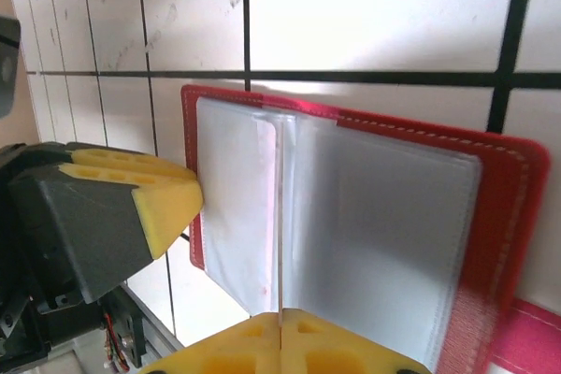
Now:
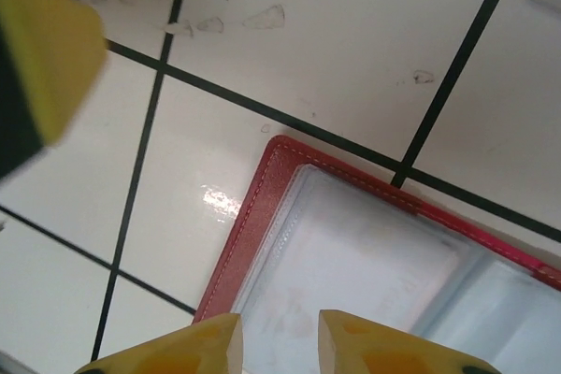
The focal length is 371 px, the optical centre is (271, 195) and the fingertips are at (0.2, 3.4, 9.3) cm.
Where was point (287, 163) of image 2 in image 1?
[192, 102]
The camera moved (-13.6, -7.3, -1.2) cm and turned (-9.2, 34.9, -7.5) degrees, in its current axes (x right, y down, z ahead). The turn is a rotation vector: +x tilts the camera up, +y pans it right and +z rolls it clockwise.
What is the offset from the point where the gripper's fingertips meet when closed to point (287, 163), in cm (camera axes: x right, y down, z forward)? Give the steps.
In image 1: (192, 102)
Lens distortion: small
Without the rotation = (192, 102) rotated by (9.2, -34.9, 7.5) degrees = (-118, -59)
Disparity in x = -118 - 287 = -405 px
Pixels from centre = -118 - 271 = -389 px
Depth = (focal length · move right - pixels from centre · move ahead) / disparity = (371 · (-13.6) - (-389) · (-1.2)) / (-405) = (-5045.6 - 466.8) / (-405) = -5512.4 / (-405) = 13.6 cm
Right of the camera = (x - centre x) · depth / focal length = (287 - 271) · 13.6 / 371 = 0.6 cm
Down from the camera = (y - centre y) · depth / focal length = (163 - 195) · 13.6 / 371 = -1.2 cm
Offset = (right, down, depth) - fingertips = (0.6, -1.2, 13.6) - (0.2, 3.4, 9.3) = (0.4, -4.6, 4.3) cm
Between the fingers? no
